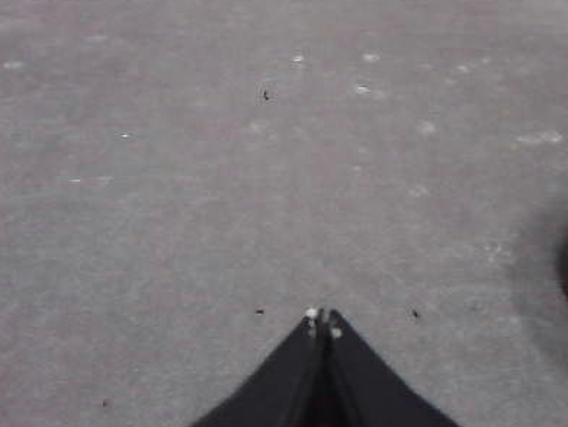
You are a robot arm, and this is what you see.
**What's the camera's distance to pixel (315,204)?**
approx. 38.1 cm

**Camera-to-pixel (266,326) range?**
approx. 29.8 cm

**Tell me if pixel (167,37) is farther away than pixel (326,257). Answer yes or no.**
yes

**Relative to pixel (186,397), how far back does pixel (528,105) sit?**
approx. 23.0 cm

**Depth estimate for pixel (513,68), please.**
approx. 55.9 cm

